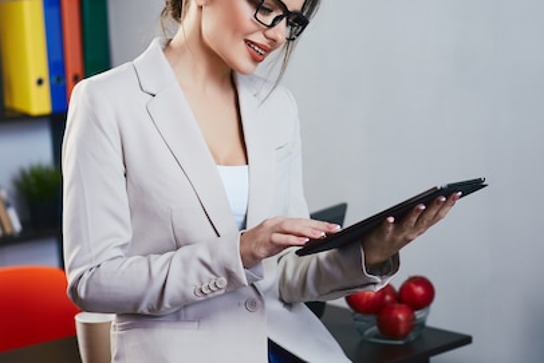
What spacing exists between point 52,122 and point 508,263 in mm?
2105

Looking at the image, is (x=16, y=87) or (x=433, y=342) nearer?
(x=433, y=342)

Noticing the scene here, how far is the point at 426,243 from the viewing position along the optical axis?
2541 mm

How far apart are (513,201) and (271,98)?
2.46 ft

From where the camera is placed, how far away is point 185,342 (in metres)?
1.62

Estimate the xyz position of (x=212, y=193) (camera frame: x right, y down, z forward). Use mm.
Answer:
(-103, 21, 1667)

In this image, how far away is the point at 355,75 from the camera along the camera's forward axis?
8.71 ft

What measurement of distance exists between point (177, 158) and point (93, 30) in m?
2.00

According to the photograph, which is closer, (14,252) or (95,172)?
(95,172)

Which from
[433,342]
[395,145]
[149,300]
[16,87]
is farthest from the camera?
[16,87]

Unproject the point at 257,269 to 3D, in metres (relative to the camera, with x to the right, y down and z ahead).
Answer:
(-0.02, 0.15, 1.60)

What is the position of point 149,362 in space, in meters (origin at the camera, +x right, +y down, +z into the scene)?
(-0.20, 0.30, 1.61)

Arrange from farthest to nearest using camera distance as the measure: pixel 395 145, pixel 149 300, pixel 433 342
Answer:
pixel 395 145 > pixel 433 342 > pixel 149 300

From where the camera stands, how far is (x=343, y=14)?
2.67 m

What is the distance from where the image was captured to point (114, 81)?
5.46 feet

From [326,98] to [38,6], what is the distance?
1258 millimetres

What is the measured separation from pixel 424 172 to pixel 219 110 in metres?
0.86

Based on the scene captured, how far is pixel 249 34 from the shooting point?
167 centimetres

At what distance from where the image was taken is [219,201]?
1.67 meters

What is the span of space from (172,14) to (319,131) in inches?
39.8

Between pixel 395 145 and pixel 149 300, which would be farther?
pixel 395 145

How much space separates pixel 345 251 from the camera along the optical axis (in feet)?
5.64

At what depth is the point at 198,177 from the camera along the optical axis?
1661mm
